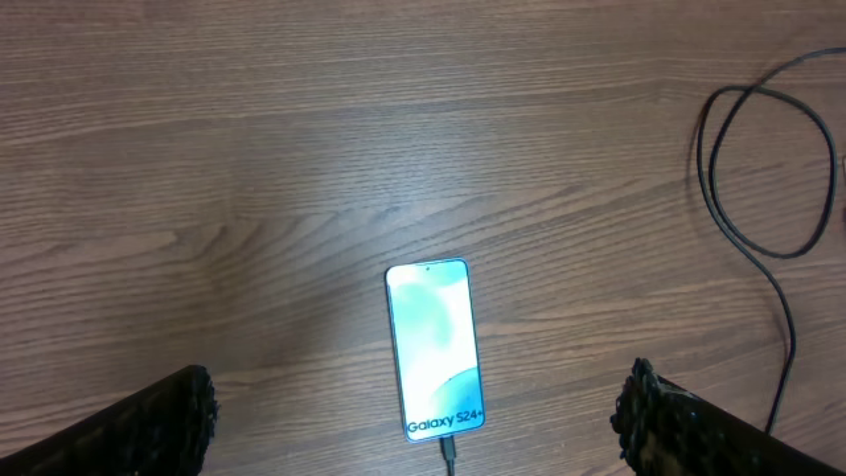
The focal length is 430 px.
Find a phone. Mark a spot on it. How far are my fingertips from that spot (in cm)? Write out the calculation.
Where the fingertips would meet: pixel (419, 391), depth ≈ 9.5 cm
Phone: pixel (432, 347), depth ≈ 38.9 cm
Forward = object depth - fingertip depth = 38.9 - 9.5 = 29.4 cm
Right of the fingertips ≈ 0.9 cm
Down from the fingertips ≈ 6.4 cm
Total distance = √(forward² + right² + down²) = √(29.4² + 0.9² + 6.4²) = 30.1 cm
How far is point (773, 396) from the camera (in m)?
0.480
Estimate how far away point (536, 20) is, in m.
0.426
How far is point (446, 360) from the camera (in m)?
0.391
